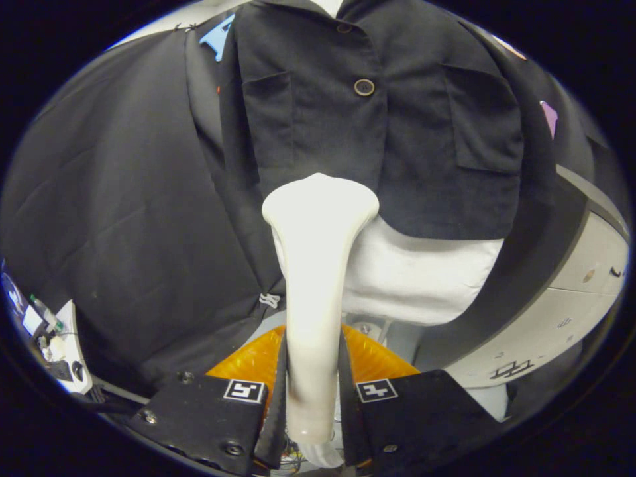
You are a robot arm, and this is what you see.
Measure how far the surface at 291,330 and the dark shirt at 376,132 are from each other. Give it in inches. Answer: 8.9 in
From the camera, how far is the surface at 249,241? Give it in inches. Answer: 45.8 in
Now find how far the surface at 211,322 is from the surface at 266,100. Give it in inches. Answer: 54.5 in
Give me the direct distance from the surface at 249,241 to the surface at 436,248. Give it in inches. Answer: 42.1 in
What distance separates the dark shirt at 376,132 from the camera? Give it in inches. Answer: 7.9 in
